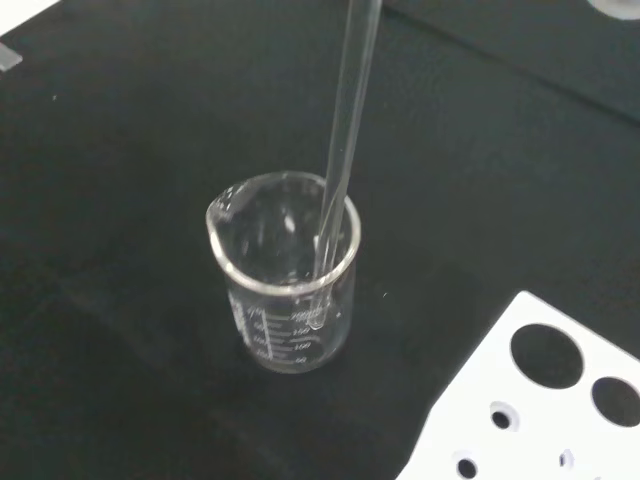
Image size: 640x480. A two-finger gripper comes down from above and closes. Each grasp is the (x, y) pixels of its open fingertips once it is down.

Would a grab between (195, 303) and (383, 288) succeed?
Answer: Yes

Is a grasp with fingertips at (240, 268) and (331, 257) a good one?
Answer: No

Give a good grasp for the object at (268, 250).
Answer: [[192, 270], [377, 255]]

